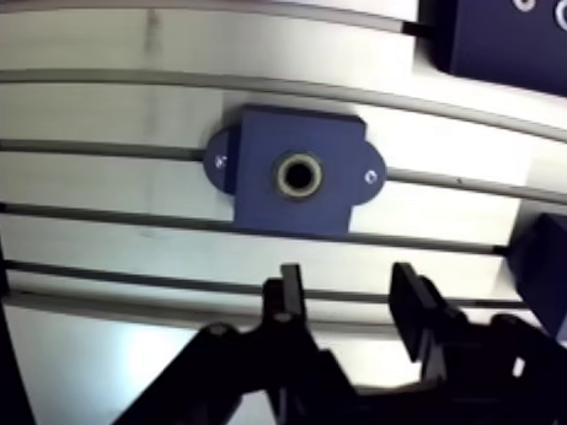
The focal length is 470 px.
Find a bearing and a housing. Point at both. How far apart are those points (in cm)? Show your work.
Bearing: pixel (299, 160), depth ≈ 27.9 cm
Housing: pixel (260, 197), depth ≈ 29.1 cm
Gap in the image plane ≈ 3.2 cm
Depth gap = 29.1 − 27.9 = 1.2 cm
Straight-line distance = √(gap in the image plane² + depth gap²) = √(3.2² + 1.2²) = 3.4 cm
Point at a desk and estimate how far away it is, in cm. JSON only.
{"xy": [114, 134], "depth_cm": 29.6}
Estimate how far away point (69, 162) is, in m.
0.305
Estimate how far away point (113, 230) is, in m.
0.329
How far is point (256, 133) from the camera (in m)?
0.274
